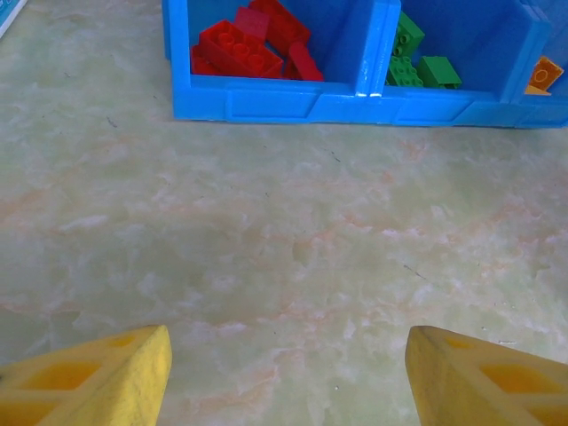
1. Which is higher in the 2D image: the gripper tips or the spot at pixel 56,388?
the gripper tips
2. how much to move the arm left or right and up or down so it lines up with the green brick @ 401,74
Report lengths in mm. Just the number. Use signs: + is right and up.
(+115, +22)
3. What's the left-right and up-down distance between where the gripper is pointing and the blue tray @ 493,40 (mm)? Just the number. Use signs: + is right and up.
(+193, +56)
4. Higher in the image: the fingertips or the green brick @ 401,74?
the green brick @ 401,74
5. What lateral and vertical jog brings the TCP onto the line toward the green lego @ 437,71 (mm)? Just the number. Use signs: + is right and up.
(+152, +25)
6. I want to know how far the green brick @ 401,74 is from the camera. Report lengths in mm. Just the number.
360
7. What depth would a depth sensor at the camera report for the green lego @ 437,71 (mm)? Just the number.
360
